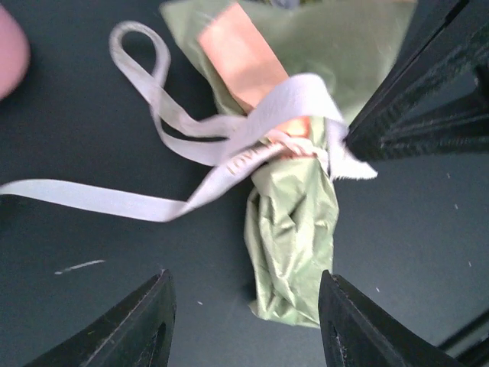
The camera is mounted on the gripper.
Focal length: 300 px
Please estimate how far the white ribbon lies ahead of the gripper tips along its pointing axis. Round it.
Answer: 3 inches
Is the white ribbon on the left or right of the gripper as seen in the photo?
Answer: right
